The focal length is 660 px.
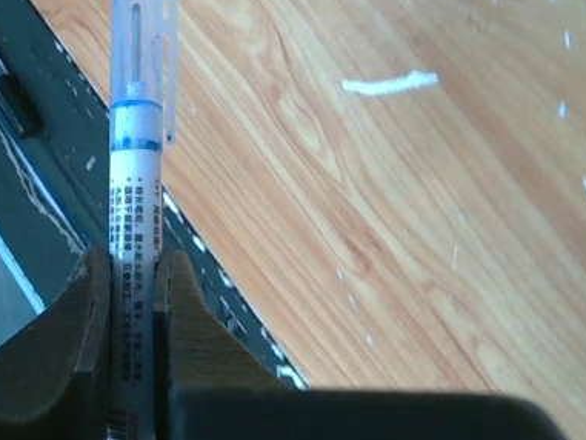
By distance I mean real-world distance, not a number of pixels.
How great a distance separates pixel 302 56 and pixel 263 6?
0.025 meters

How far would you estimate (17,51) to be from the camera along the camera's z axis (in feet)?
1.054

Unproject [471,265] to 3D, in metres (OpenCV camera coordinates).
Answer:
(0.060, 0.015, 0.247)

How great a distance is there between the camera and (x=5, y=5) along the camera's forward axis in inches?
12.50

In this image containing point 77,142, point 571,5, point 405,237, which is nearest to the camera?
point 571,5

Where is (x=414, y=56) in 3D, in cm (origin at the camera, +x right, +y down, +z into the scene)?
(4.1, -5.7, 23.5)

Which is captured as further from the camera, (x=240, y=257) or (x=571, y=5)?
(x=240, y=257)

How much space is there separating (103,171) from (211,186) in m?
0.063

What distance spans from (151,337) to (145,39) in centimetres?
7.8

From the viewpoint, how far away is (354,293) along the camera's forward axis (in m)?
0.271

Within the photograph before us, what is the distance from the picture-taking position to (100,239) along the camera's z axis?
1.067 ft

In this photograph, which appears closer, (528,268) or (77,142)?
(528,268)

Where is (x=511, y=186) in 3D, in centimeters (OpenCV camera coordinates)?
(7.0, -1.1, 23.4)

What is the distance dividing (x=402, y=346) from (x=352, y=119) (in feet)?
0.294

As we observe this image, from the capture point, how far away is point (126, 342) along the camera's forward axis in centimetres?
11.0

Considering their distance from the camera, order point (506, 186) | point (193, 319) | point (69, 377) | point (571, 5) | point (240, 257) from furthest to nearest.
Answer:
point (240, 257) > point (506, 186) > point (571, 5) > point (193, 319) > point (69, 377)

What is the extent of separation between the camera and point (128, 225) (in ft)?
0.440

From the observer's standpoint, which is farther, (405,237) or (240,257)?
(240,257)

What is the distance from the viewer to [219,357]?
0.280 feet

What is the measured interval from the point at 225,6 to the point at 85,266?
0.562ft

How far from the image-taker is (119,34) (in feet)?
0.467

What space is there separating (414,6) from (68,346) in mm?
184

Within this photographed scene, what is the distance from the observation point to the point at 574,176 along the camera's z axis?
0.736ft
